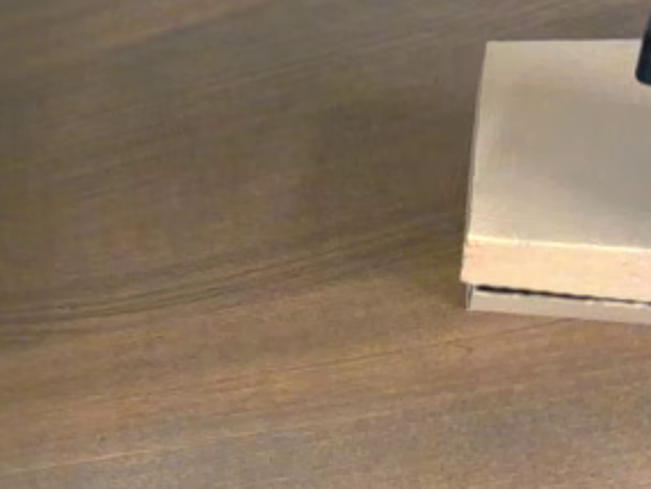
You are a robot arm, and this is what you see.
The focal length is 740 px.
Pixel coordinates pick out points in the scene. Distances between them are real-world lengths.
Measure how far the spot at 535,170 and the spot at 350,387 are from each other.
About 18.8 cm, straight-line.
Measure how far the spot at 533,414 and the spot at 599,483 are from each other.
About 5.3 cm, straight-line.
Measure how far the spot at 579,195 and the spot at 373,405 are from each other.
About 19.0 cm, straight-line.
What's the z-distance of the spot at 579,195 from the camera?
I'd estimate 39.8 cm.
